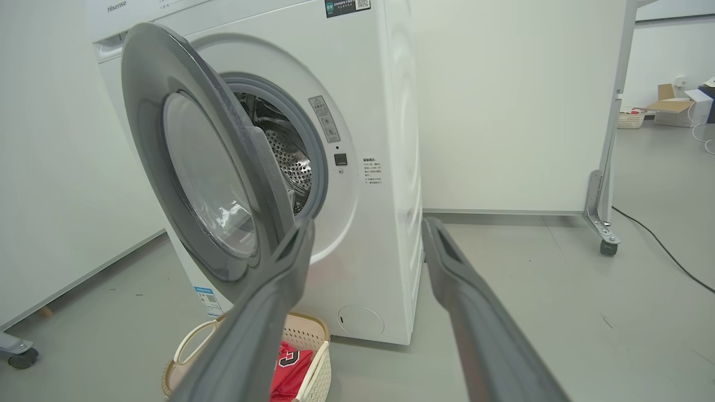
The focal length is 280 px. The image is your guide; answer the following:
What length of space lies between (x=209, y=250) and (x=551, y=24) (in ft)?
3.649

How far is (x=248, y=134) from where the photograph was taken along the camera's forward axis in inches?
11.69

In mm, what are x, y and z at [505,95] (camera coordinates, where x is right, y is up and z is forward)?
(497, 426, 901)

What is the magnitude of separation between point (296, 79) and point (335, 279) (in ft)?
1.321

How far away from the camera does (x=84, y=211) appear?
1.040 meters

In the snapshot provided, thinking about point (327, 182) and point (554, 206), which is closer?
point (327, 182)

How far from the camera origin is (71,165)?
990 mm

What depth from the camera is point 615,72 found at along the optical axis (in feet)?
2.585

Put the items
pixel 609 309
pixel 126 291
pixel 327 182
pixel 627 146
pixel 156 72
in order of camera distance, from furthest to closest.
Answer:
pixel 627 146
pixel 126 291
pixel 609 309
pixel 327 182
pixel 156 72

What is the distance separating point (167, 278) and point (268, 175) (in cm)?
112.3

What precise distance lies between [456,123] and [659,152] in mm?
1741

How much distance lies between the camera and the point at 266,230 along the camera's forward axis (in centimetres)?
33.3

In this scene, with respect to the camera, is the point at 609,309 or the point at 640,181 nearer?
the point at 609,309

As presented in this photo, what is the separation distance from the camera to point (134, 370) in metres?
0.718

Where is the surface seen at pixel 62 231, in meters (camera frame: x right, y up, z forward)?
(-1.090, -0.034, 0.969)

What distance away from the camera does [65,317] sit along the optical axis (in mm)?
985

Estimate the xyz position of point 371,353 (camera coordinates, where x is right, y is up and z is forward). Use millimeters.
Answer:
(36, -326, 678)

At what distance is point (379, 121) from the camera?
0.436m

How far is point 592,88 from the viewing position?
0.821m

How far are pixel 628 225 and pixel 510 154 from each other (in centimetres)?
52.8

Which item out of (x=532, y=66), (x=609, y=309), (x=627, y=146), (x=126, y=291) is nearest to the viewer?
(x=609, y=309)

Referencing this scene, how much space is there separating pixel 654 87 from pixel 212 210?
371.7 cm

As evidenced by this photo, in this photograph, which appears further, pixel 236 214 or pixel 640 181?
pixel 640 181
